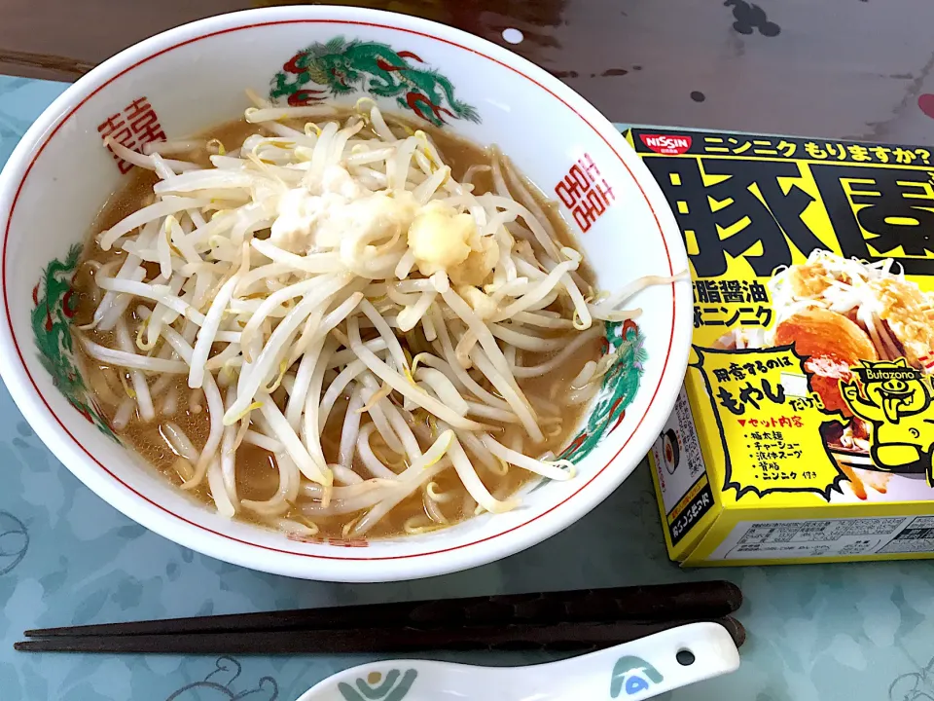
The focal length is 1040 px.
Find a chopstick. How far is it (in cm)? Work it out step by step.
Position in the image: (370, 640)
Edges: (14, 645), (743, 628)
Size in the image = √((743 - 14)² + (645 - 628)²) = 729 px
Actual size ≈ 22.3 cm
Depth = focal length × actual size / size in the image = 1040 × 22.3 / 729 = 31.8 cm
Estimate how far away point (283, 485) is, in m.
0.310
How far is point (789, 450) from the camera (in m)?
0.331
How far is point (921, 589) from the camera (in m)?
0.366
